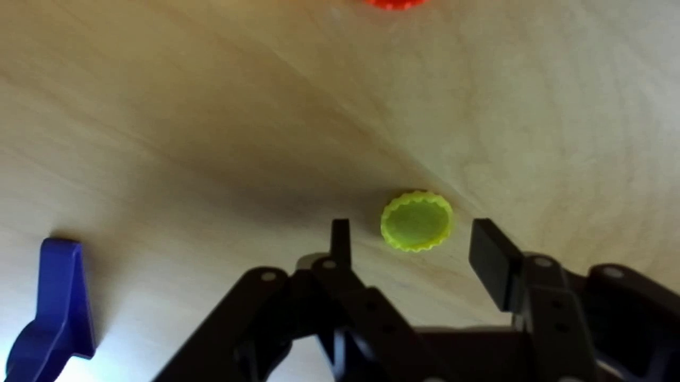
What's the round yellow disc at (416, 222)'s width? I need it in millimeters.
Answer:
approx. 32 mm
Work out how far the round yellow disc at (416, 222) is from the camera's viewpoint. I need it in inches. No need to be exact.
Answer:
approx. 7 in
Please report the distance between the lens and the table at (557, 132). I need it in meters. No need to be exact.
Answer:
approx. 0.15 m
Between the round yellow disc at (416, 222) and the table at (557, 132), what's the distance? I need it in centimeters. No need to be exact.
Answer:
approx. 6 cm
